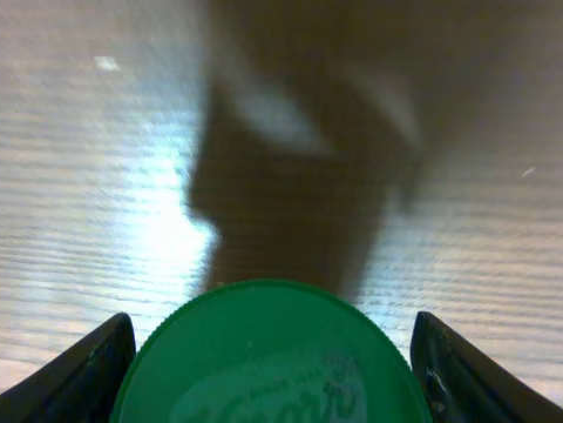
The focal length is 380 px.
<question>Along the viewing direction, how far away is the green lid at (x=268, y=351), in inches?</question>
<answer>2.9in</answer>
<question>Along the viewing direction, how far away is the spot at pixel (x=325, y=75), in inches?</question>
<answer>3.8in</answer>
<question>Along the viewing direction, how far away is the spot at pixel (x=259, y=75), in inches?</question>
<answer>3.9in</answer>
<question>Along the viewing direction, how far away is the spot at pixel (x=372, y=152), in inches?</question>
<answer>4.2in</answer>
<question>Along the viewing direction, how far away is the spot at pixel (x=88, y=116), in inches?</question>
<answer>4.2in</answer>
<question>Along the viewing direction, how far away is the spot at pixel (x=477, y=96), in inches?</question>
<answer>3.8in</answer>
